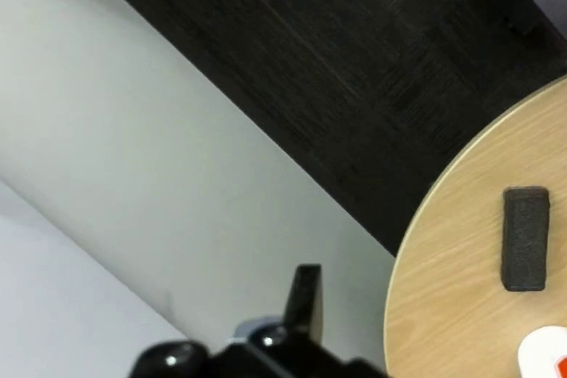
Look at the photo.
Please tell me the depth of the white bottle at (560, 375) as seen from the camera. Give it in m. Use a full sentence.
From the viewpoint of this photo, the white bottle at (560, 375) is 0.591 m away.
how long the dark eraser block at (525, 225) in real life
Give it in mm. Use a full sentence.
Along its longest axis, the dark eraser block at (525, 225) measures 126 mm.
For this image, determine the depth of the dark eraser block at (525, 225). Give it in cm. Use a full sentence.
Relative to the camera, the dark eraser block at (525, 225) sits at a depth of 62.0 cm.
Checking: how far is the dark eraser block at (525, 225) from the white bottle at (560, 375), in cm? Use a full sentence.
The Euclidean distance from the dark eraser block at (525, 225) to the white bottle at (560, 375) measures 17.2 cm.
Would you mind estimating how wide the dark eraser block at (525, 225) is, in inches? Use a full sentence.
The span of the dark eraser block at (525, 225) from edge to edge is 2.0 in.
